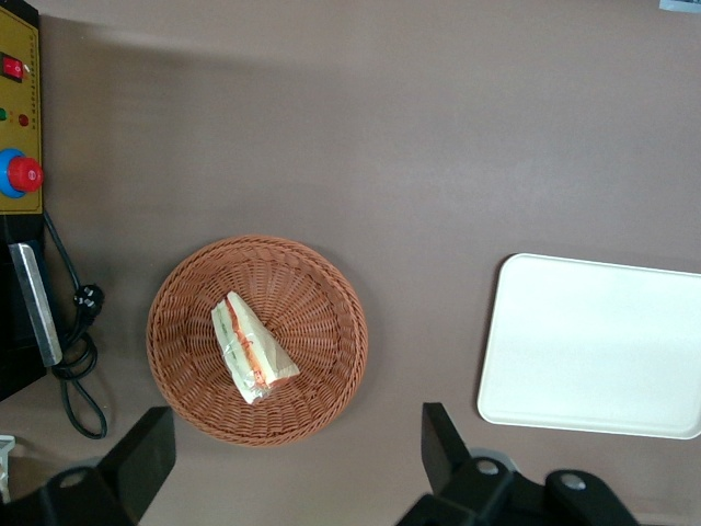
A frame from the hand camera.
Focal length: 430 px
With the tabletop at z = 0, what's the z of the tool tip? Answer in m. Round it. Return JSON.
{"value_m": 0.45}
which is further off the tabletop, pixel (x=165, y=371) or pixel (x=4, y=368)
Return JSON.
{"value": "pixel (x=4, y=368)"}
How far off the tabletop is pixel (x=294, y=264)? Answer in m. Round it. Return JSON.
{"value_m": 0.03}
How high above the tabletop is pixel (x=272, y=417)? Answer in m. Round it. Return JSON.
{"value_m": 0.03}
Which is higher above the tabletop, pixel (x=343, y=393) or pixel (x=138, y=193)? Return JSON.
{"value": "pixel (x=343, y=393)"}
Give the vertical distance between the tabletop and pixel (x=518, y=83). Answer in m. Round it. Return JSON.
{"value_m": 0.00}
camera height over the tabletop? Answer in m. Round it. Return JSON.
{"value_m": 0.61}
